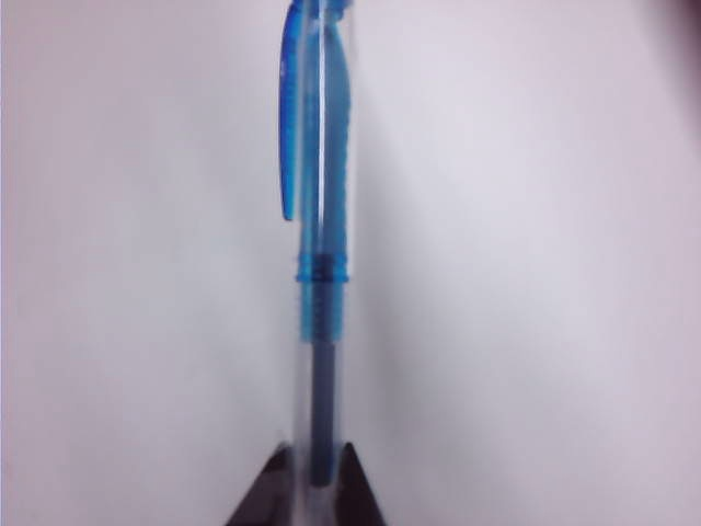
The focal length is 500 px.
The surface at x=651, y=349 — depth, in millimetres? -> 170 millimetres.
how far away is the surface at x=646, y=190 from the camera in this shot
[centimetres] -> 17.2 centimetres.
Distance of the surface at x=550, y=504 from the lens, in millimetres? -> 171 millimetres.
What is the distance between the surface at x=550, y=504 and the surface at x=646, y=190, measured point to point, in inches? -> 4.4 inches.
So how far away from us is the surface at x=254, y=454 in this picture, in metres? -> 0.178 metres.
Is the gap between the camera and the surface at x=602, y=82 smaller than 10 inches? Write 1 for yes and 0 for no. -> 1
